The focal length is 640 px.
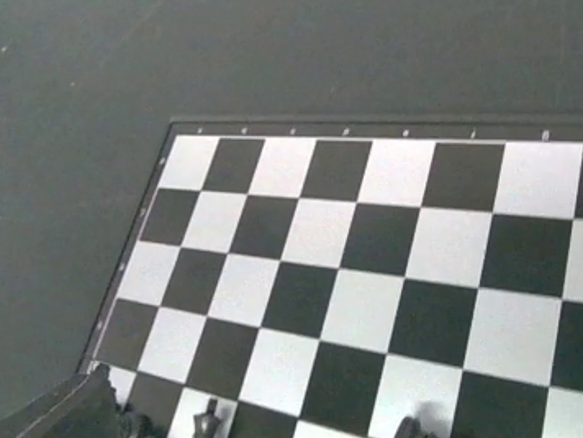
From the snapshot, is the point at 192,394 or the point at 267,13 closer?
the point at 192,394

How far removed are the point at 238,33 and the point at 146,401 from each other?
0.226 m

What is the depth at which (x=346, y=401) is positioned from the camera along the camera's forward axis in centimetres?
25.6

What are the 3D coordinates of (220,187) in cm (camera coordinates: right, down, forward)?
(-3.7, -1.6, 33.8)

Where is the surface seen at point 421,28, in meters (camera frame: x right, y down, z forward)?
(0.069, -0.100, 0.330)

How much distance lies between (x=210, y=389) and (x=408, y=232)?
11.2cm

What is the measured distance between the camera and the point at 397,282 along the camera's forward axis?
264mm

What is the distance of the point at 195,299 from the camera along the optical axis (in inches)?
12.45

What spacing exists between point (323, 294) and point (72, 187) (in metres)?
0.222

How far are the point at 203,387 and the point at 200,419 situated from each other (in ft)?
0.070

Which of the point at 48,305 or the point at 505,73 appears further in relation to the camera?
the point at 48,305

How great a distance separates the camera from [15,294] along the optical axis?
16.32 inches

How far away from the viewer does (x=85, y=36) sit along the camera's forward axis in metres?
0.499

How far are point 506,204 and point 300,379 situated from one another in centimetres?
11.1

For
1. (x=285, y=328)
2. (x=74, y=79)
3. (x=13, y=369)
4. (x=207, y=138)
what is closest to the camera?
(x=285, y=328)

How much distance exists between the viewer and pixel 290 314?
0.285 metres

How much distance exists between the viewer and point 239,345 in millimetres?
292

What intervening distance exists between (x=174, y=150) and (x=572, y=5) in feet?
0.731

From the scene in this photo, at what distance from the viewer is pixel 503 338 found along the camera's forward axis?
23.3 cm

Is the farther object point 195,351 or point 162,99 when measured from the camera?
point 162,99

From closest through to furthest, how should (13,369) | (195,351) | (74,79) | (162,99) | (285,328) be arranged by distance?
1. (285,328)
2. (195,351)
3. (13,369)
4. (162,99)
5. (74,79)

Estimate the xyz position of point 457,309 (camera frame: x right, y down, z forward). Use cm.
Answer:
(6.4, 3.5, 24.6)

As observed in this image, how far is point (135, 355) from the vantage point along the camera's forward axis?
323 mm
